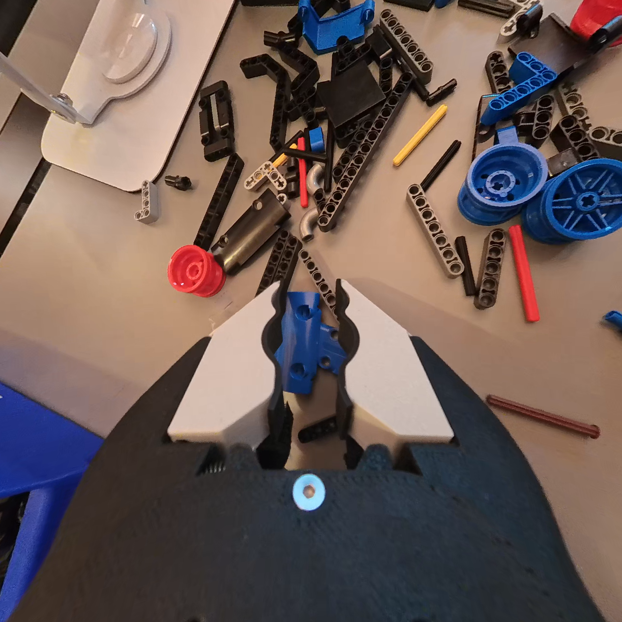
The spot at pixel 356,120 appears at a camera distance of 0.155 m.
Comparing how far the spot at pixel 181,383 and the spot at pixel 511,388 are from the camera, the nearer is the spot at pixel 181,383.
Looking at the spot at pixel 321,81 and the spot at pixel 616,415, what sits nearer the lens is the spot at pixel 616,415.
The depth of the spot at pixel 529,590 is 0.038 m.
